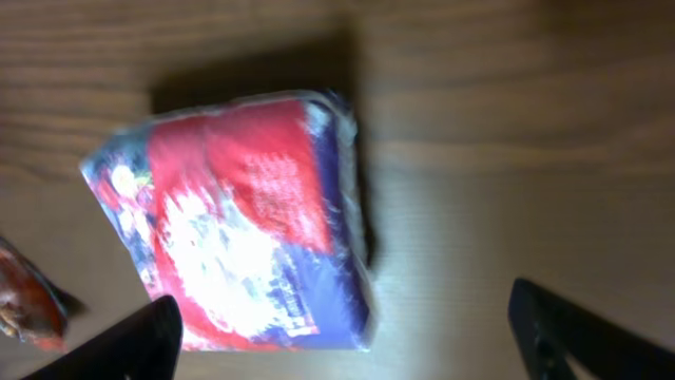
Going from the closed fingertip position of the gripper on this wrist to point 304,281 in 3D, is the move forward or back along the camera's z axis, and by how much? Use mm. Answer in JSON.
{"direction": "forward", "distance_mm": 68}

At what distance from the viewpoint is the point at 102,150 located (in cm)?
16.4

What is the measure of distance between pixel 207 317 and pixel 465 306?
163mm

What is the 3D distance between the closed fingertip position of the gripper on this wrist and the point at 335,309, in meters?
0.08

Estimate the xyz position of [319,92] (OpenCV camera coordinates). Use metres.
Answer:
(-0.008, -0.051, 0.183)

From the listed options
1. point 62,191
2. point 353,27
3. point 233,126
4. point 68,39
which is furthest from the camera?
point 62,191

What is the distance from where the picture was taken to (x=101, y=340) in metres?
0.07

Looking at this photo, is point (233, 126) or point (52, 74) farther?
point (52, 74)

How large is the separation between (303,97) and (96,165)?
10.7 cm

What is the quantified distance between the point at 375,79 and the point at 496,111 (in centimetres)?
6.3

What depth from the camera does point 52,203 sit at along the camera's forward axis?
243mm

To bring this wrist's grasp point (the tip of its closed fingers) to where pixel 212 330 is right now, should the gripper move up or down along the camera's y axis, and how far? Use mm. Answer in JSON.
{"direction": "down", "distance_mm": 43}

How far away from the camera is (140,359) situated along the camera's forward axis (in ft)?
0.25

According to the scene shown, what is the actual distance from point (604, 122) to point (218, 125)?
185 millimetres

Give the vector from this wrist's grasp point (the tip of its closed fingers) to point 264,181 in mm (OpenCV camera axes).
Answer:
(-29, -38, 50)

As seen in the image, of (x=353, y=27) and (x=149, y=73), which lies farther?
(x=149, y=73)

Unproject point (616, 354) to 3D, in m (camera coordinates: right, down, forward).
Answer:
(0.051, 0.030, 0.061)

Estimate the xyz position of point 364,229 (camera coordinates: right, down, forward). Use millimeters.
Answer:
(19, 26, 214)

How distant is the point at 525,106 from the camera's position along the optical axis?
170 mm

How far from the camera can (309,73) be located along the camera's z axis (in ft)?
0.58

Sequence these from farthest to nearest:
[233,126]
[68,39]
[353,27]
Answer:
[68,39] > [353,27] > [233,126]

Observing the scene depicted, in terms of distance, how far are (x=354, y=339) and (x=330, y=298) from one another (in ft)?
0.10

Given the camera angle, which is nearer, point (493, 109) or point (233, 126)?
point (233, 126)

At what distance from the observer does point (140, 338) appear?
0.249 ft

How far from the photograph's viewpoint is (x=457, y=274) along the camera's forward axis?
21.8 cm

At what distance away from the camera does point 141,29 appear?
0.18 m

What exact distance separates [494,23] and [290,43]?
9.8 cm
